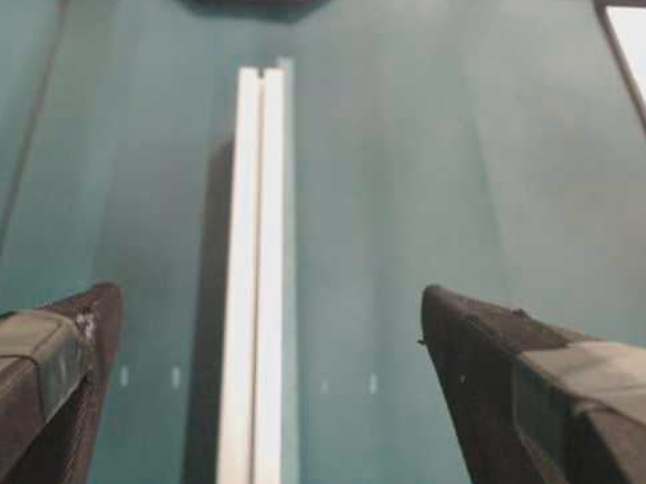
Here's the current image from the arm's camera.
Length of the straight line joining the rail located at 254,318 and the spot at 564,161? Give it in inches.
11.4 inches
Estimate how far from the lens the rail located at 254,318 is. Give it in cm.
46.9 centimeters
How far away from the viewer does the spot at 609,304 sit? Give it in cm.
55.0 centimeters
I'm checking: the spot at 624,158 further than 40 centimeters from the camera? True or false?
true
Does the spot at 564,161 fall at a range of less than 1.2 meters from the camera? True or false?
true
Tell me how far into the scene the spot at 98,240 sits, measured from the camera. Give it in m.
0.532 meters
